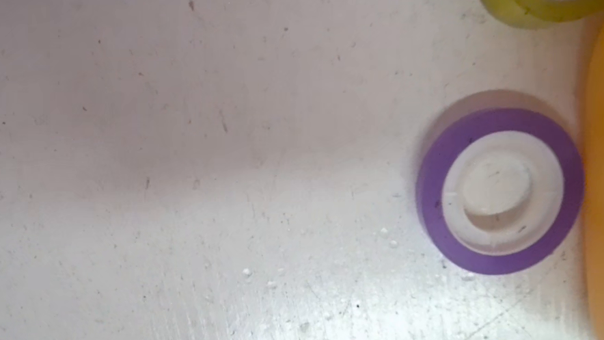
**teleop here, will the purple roll @ (x=489, y=245) fit between the pads at 3 cm open? True or false?**
False.

**Along the viewing direction, how far away is the purple roll @ (x=489, y=245)? (Unit: centimeters)**
Somewhere near 15.9 cm.

